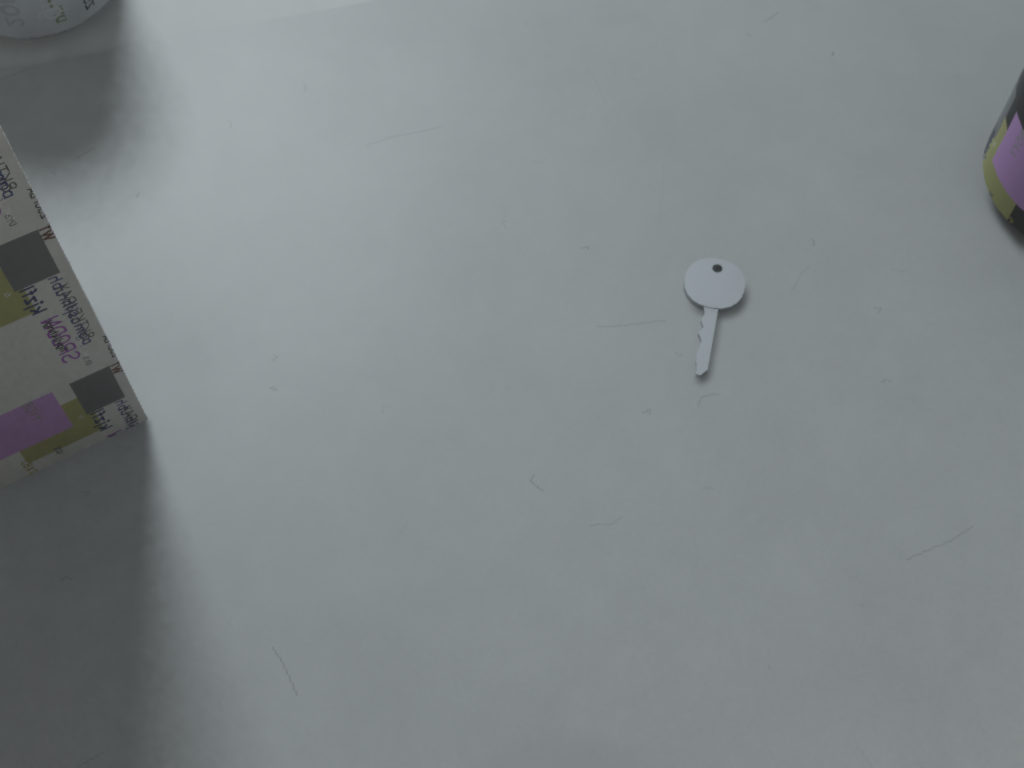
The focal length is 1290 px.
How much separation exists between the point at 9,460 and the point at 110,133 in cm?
16.2

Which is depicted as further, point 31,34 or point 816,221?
point 31,34

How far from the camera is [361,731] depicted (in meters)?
0.419

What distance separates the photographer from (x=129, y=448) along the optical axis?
0.470 meters

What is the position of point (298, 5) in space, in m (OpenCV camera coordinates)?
(-0.097, -0.171, 0.584)

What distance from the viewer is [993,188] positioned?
0.518 metres

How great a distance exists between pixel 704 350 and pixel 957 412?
0.096 metres

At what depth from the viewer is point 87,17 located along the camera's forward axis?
0.572 m

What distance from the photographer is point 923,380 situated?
48.5cm

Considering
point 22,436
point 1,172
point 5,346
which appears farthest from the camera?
point 22,436

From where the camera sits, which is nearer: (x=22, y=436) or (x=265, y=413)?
(x=22, y=436)

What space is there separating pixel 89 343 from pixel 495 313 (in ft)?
0.503

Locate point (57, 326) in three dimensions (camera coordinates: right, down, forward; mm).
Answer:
(-144, -18, 408)

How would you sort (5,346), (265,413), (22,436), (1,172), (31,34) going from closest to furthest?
(1,172)
(5,346)
(22,436)
(265,413)
(31,34)

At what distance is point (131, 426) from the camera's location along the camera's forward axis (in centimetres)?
47.3

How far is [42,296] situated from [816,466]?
0.886ft

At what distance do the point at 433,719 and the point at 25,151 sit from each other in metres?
0.296

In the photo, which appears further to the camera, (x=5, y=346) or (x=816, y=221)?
(x=816, y=221)

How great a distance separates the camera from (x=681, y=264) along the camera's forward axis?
20.13 inches

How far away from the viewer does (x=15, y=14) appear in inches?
21.85

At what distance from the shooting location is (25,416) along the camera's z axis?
436 mm

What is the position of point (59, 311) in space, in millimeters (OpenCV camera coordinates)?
(-141, -23, 403)
